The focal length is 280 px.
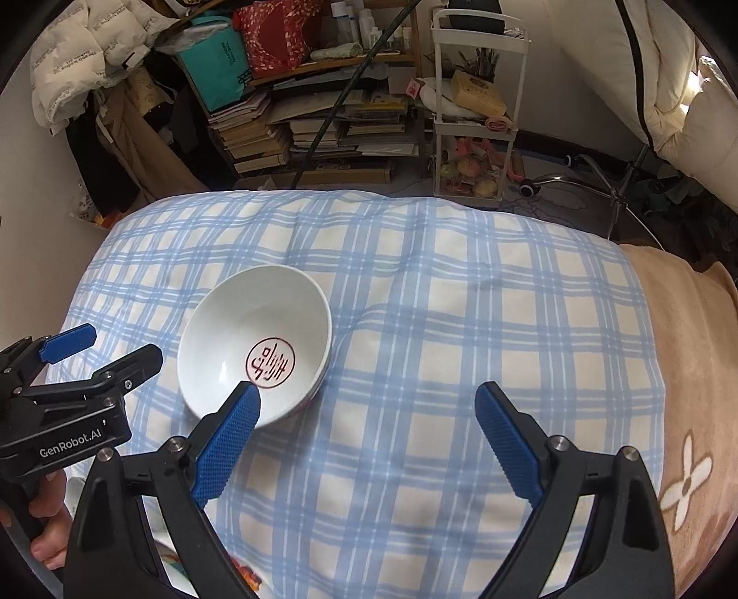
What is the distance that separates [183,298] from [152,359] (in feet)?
0.43

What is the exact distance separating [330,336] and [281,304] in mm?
63

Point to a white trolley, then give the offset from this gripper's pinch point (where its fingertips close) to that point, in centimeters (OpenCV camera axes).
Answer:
(475, 115), offset (23.9, -46.1, 36.9)

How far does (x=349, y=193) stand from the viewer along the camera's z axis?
1.064 feet

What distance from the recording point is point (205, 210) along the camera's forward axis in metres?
0.31

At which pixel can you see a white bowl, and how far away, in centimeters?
[240, 323], 20.4 centimeters

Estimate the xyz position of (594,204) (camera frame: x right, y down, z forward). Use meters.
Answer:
(0.806, -0.362, 0.726)

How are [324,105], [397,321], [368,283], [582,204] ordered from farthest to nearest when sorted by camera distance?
[582,204] > [324,105] > [368,283] > [397,321]

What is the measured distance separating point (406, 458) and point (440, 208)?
0.22 metres

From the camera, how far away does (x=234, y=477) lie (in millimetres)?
163

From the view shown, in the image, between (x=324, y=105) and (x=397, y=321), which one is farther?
(x=324, y=105)

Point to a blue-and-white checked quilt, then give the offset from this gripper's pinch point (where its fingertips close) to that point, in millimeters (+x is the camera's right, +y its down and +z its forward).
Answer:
(461, 300), offset (69, -41, 75)

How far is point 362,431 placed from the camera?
170 millimetres

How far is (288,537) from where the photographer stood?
5.52 inches

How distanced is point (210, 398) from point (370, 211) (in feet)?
0.70

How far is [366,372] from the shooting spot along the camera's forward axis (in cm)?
18.6

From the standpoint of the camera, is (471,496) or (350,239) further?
(350,239)

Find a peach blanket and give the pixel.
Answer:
[683,369]

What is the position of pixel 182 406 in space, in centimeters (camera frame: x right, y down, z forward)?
(-15.5, 8.4, 19.0)

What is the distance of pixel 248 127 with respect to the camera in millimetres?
713

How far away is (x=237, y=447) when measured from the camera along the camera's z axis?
0.08m
